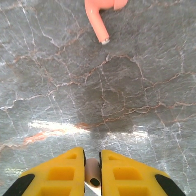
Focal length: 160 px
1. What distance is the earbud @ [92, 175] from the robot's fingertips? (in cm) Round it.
1 cm away.
